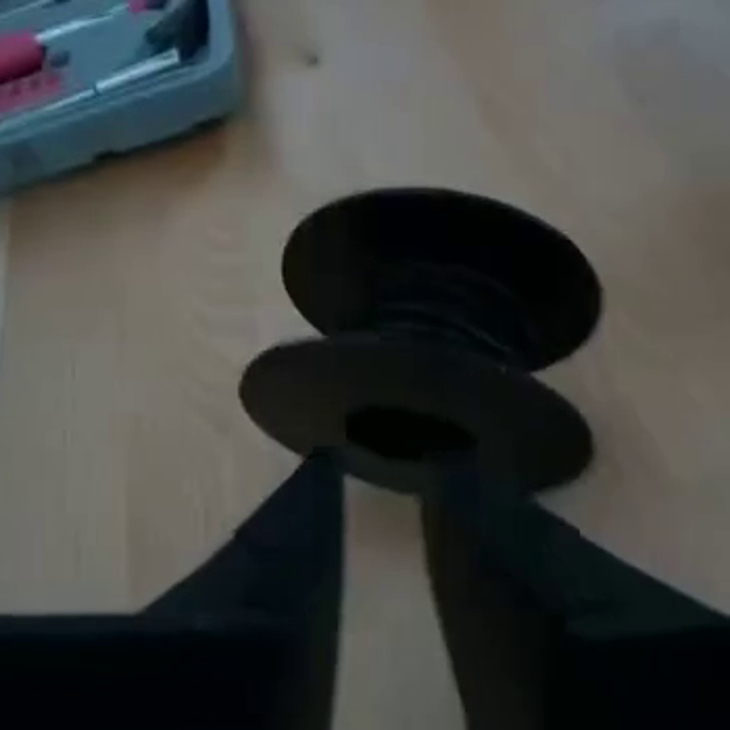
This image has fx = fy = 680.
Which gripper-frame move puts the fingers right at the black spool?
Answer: right by 0.5 in, up by 0.9 in, forward by 0.9 in
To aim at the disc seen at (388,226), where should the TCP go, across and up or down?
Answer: right by 0.1 in, up by 1.4 in
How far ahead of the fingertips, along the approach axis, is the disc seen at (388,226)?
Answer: about 1.1 in
